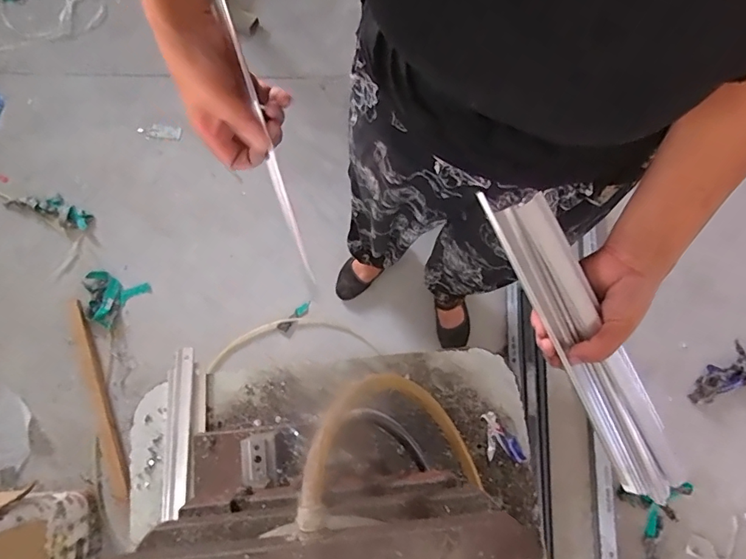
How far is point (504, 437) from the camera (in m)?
0.51
